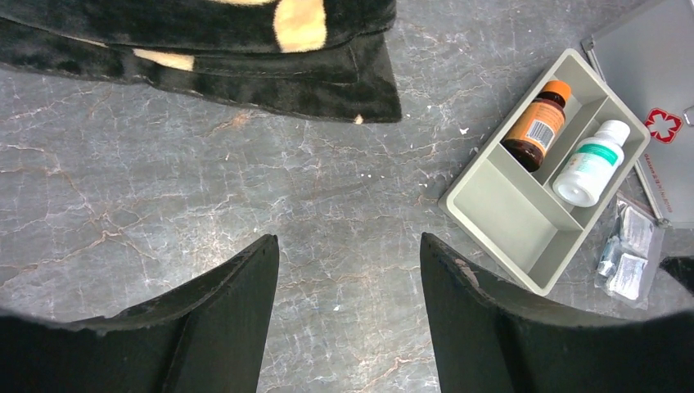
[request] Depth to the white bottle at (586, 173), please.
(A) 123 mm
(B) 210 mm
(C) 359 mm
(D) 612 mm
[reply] (C) 359 mm
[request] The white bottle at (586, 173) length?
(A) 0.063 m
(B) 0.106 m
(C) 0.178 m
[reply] (B) 0.106 m
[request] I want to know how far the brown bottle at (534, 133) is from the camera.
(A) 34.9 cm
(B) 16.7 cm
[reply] (A) 34.9 cm
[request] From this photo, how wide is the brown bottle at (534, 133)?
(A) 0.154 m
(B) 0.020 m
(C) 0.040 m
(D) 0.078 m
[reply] (C) 0.040 m
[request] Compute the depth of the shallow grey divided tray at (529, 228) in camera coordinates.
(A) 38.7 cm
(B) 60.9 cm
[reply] (A) 38.7 cm
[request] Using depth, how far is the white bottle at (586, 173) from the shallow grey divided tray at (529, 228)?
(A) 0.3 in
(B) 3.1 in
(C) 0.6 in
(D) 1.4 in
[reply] (B) 3.1 in
